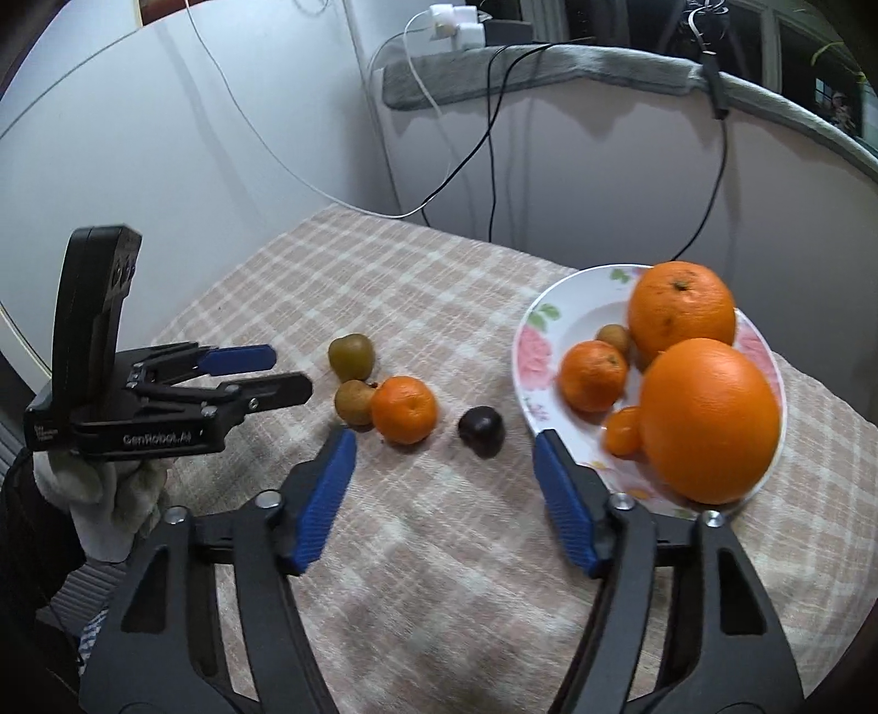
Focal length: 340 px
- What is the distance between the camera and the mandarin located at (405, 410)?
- About 17.1 centimetres from the camera.
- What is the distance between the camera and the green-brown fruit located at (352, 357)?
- About 21.2 centimetres from the camera.
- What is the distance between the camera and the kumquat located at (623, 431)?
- About 14.4 centimetres from the camera.
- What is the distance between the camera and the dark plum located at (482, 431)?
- About 16.9 centimetres from the camera.
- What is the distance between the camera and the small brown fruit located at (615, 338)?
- About 17.5 centimetres from the camera.
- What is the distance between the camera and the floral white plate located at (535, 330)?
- About 19.2 centimetres from the camera.
